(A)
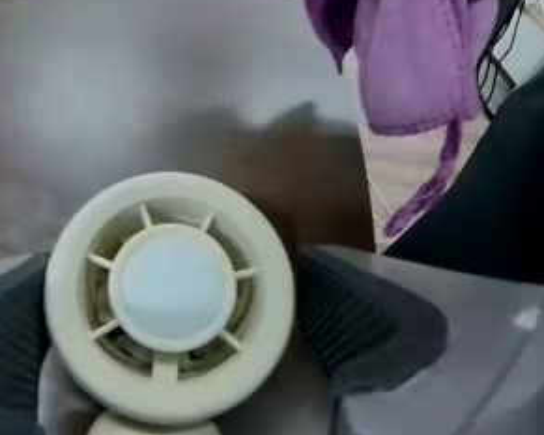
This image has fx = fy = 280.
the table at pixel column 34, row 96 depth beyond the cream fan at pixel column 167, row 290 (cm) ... 3.9
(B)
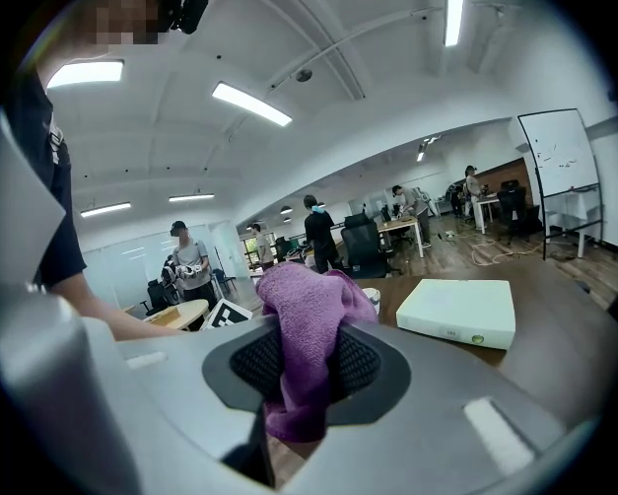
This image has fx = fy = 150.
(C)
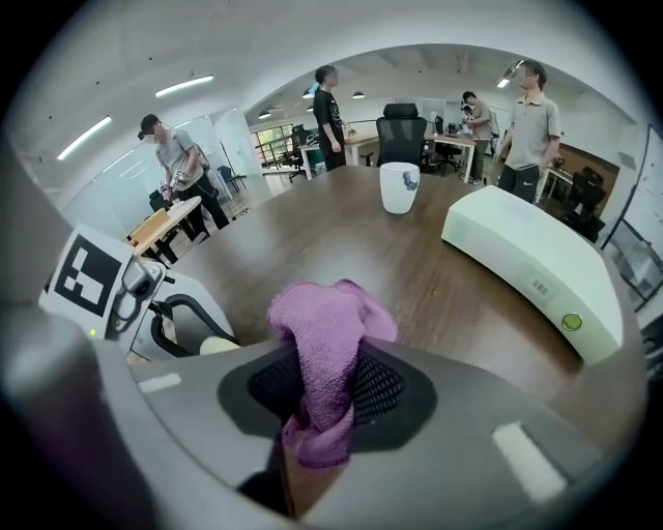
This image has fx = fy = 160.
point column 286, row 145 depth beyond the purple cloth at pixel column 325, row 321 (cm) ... 403.3
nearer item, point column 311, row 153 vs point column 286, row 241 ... point column 286, row 241
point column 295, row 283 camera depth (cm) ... 22.9
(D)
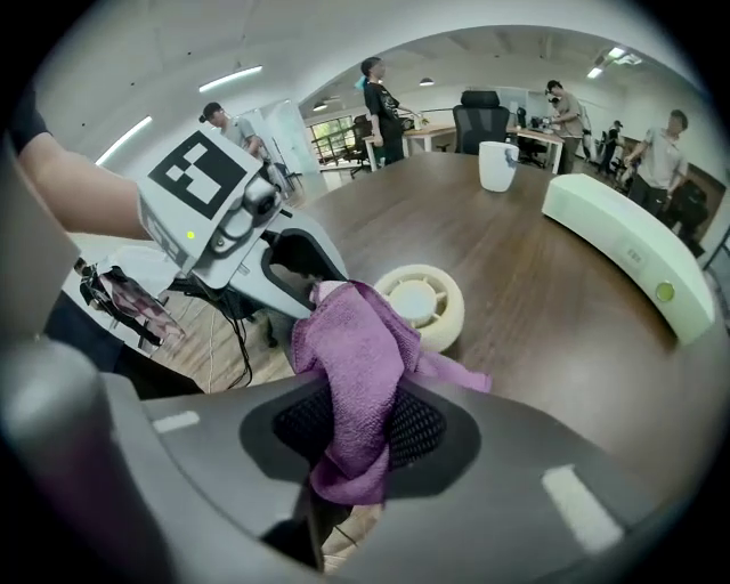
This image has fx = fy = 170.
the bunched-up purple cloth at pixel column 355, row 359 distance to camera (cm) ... 8.1
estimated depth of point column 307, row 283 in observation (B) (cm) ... 9.4
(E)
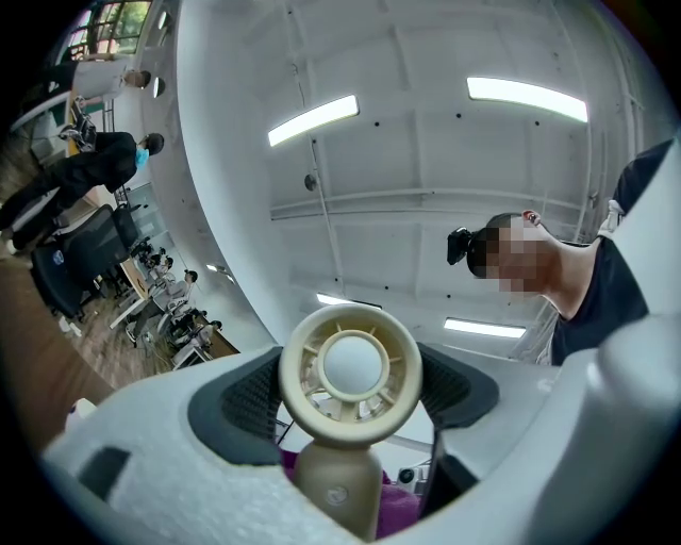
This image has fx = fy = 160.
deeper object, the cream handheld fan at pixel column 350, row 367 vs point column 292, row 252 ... point column 292, row 252
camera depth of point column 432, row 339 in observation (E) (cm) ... 285.9
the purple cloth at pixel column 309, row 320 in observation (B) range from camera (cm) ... 8.3
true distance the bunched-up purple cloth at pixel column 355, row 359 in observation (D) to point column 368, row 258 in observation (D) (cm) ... 17.2
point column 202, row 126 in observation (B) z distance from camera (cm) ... 210.8
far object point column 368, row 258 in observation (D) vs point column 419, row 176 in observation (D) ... point column 419, row 176 in observation (D)
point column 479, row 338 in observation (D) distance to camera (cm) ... 13.1
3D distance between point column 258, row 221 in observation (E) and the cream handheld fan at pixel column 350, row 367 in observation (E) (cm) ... 346.2
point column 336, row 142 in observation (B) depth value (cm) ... 267.6
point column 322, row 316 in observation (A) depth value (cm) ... 9.2
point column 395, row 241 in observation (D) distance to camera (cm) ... 24.8
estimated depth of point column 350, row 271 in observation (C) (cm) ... 22.8
